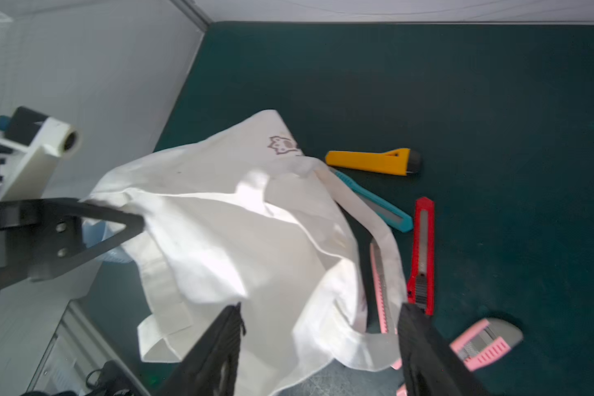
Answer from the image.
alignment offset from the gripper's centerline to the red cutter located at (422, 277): 0.143 m to the right; 0.190 m down
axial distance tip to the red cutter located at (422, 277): 0.198 m
